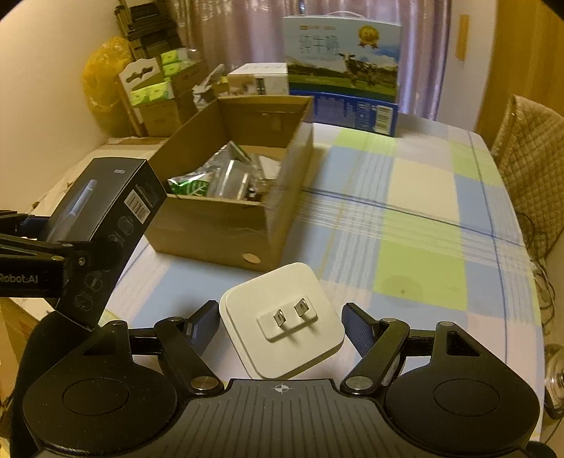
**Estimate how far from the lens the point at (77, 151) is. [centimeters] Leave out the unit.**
125.8

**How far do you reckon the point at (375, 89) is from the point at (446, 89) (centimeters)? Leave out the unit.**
91.9

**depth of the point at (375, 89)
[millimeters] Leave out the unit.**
509

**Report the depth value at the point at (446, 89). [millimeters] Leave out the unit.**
994

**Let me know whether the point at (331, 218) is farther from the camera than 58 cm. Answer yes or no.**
No.

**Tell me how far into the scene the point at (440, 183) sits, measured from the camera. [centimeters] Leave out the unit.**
46.2

